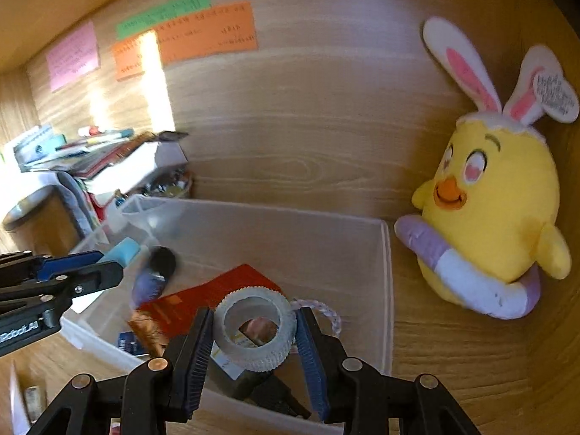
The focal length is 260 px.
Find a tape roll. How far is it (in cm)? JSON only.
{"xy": [244, 305], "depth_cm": 12.4}
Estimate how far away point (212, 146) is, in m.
0.322
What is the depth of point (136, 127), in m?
0.331
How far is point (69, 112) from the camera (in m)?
0.334
